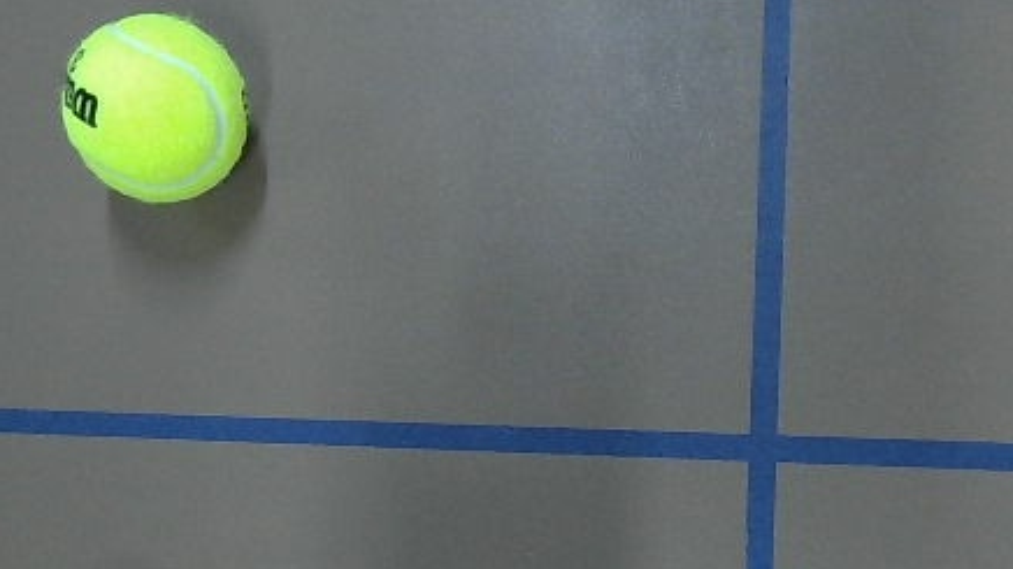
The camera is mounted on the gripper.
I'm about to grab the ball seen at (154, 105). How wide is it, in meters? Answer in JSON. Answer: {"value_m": 0.066}
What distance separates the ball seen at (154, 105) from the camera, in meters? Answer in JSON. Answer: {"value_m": 0.381}
